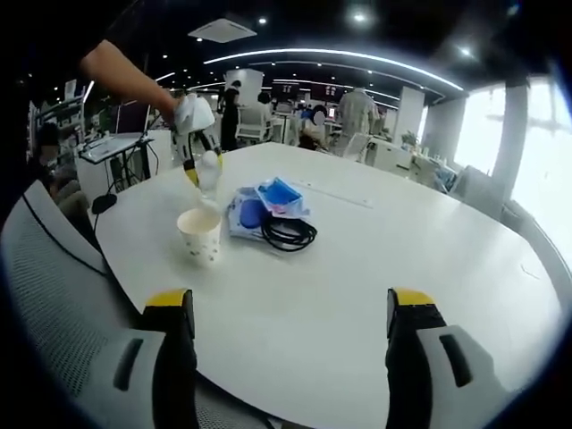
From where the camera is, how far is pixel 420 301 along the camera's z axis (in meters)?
0.078

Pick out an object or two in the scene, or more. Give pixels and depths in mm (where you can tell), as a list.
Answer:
- bottle (207, 175): 379 mm
- blue packs (259, 206)
- grey mesh chair (54, 295)
- cup (200, 233): 241 mm

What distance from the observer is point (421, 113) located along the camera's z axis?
3.866 meters

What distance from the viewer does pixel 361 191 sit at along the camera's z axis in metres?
0.660

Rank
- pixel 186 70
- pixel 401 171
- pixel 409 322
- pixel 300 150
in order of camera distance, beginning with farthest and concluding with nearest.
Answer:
pixel 186 70 → pixel 401 171 → pixel 300 150 → pixel 409 322

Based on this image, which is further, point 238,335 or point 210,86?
point 210,86

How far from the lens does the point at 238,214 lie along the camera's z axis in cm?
42.5

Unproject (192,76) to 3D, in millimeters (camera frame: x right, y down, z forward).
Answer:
(-3143, -4396, 4414)

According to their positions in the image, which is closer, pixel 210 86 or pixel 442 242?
pixel 442 242

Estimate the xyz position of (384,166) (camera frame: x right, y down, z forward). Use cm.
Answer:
(160.5, -73.6, 281.0)

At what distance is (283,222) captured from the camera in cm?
40.7

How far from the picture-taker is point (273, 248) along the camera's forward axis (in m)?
0.349

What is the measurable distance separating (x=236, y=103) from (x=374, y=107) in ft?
8.182

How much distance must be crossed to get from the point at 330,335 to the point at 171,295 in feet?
0.679

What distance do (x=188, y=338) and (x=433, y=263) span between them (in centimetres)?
48.5

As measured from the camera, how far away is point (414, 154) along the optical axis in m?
2.610

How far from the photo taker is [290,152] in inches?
41.31

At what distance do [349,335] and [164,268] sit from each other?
1.009 ft
